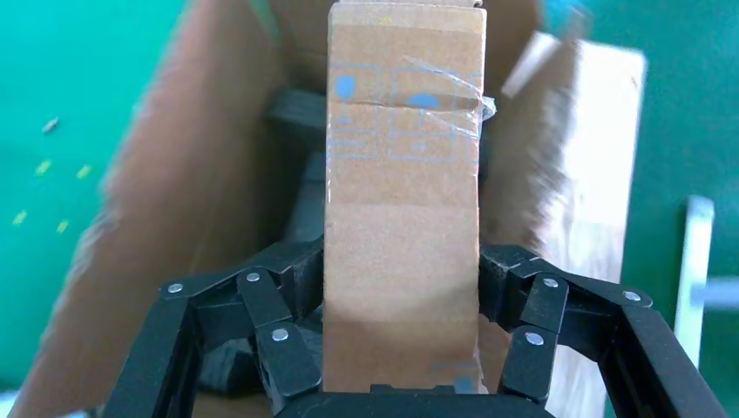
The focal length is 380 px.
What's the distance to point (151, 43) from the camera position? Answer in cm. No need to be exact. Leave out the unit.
49

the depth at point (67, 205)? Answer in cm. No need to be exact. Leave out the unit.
47

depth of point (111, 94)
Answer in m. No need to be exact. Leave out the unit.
0.48

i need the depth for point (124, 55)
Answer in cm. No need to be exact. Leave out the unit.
49

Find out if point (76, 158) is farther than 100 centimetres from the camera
No

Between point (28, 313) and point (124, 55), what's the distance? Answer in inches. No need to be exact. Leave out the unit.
13

